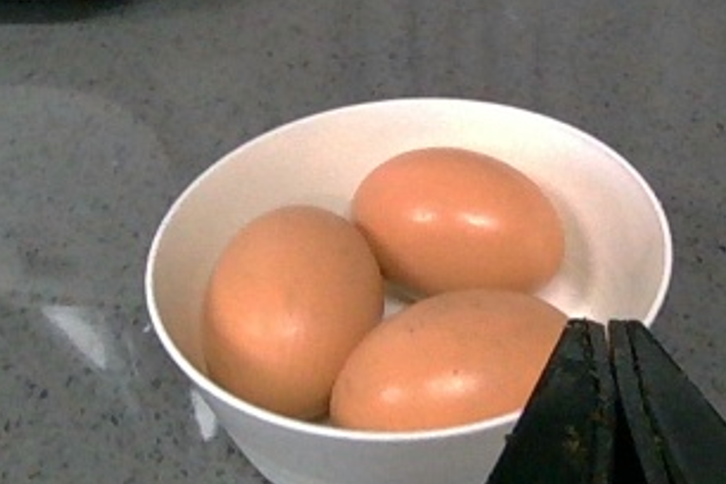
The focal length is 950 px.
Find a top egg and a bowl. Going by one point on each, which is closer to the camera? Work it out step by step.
Top egg: at (451, 219), depth ≈ 23.5 cm
Bowl: at (373, 478), depth ≈ 17.9 cm
Depths: 17.9 < 23.5
Closer: bowl
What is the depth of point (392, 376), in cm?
18.7
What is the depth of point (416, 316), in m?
0.197
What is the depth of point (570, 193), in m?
0.250
